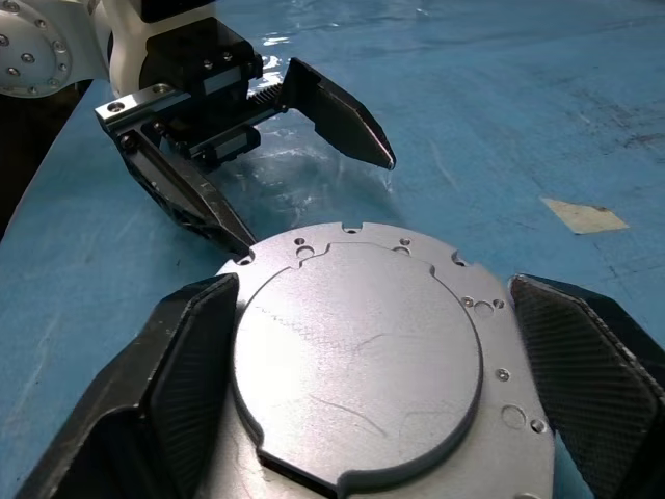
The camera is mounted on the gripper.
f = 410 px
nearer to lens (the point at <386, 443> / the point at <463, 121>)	The point at <386, 443>
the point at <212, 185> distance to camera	148 millimeters
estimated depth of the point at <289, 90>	214 millimeters
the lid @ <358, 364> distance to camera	83 millimeters
